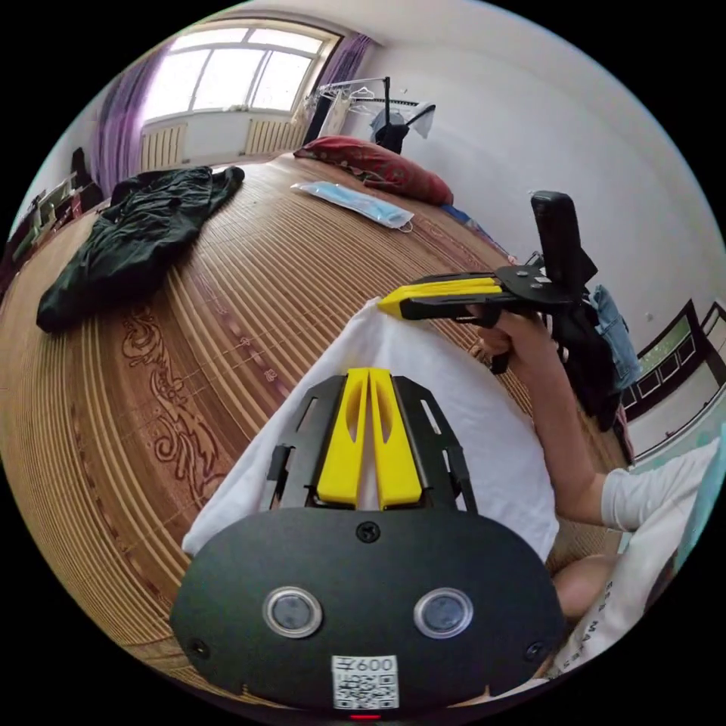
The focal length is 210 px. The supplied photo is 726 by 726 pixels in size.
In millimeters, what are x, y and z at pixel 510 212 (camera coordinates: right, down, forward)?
(1843, -2022, 1922)

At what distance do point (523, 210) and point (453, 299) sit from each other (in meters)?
3.167

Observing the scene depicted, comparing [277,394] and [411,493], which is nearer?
[411,493]

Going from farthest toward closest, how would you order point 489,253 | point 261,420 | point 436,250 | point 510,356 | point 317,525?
point 489,253 → point 436,250 → point 510,356 → point 261,420 → point 317,525

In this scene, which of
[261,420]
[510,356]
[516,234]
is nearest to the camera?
[261,420]

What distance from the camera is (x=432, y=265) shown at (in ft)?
1.395

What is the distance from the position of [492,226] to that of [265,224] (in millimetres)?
3109

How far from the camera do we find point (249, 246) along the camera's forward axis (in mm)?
273

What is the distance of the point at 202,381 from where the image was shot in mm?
159

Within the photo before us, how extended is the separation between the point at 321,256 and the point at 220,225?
0.216 metres

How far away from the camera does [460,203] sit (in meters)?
2.269

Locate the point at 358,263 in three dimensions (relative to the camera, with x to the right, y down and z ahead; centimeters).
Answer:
(-1.6, -17.8, 33.1)

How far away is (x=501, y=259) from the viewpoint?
2.258ft

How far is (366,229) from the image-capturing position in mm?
418

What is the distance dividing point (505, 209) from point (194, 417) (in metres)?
3.383

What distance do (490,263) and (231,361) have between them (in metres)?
0.757

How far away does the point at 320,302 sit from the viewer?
255 millimetres

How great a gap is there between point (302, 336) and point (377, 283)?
163 mm

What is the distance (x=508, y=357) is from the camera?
0.719ft

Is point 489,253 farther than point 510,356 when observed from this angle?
Yes

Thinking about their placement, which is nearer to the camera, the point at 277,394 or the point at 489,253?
the point at 277,394

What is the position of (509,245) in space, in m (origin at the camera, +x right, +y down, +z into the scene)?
(1.885, -1.649, 2.167)

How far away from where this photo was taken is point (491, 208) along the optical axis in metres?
2.049
